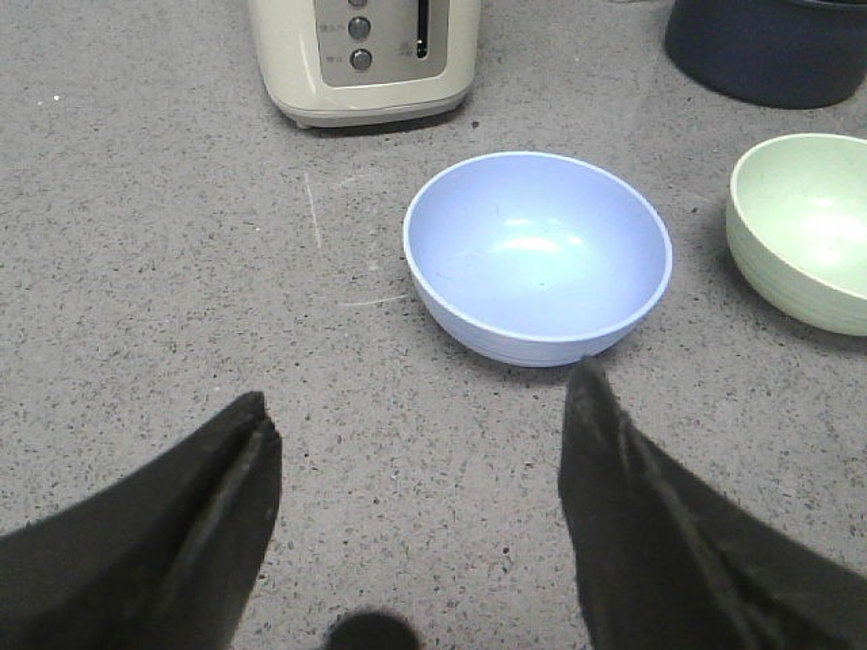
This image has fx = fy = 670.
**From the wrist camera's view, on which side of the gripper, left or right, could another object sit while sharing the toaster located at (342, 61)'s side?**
Left.

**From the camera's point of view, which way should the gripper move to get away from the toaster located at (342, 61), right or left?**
Right.

